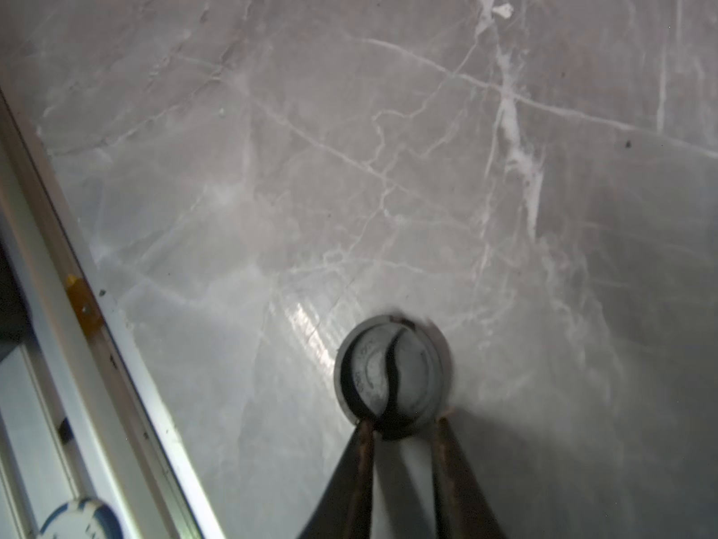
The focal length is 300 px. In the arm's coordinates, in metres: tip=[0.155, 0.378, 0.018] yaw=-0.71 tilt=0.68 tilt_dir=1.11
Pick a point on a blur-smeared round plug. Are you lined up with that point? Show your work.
Blur-smeared round plug: pixel (415, 368)
Spot straight below the gripper: (406, 432)
Gap right in the image ~ 0.003 m
Gap up in the image ~ 0.018 m
Image right, in the arm's axes = (cos(yaw), sin(yaw)) = (cos(-0.71), sin(-0.71)) = (0.758, -0.652)
Image up, in the arm's axes = (-sin(yaw), cos(yaw)) = (0.652, 0.758)
Move = gap right * image right + gap up * image up = 0.003 * (0.758, -0.652) + 0.018 * (0.652, 0.758) = (0.014, 0.012) m
Goal = tip + move = (0.155, 0.378) + (0.014, 0.012) = (0.169, 0.390) m
Length of the move = sqrt(0.014**2 + 0.012**2) = 0.018 m
Lined up (within 0.02 m)? 0.018 < 0.02, so yes
